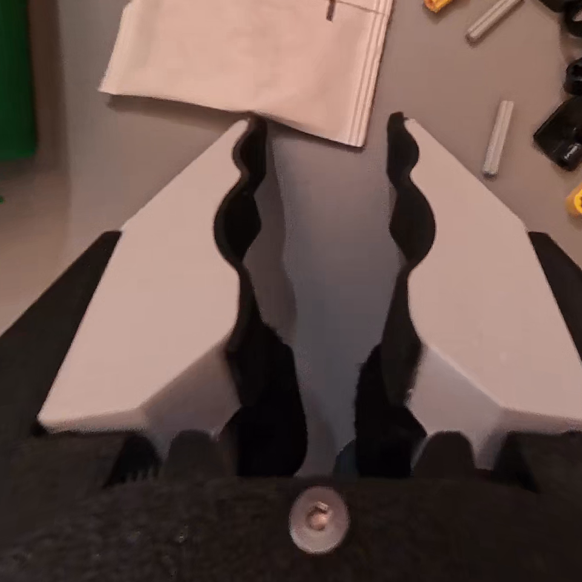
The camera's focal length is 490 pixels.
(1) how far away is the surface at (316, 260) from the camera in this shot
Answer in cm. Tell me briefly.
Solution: Looks like 15.4 cm.
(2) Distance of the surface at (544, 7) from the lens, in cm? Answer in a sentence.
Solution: I'd say 13.4 cm.
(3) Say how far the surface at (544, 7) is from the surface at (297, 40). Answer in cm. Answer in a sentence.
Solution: That's roughly 8.0 cm.
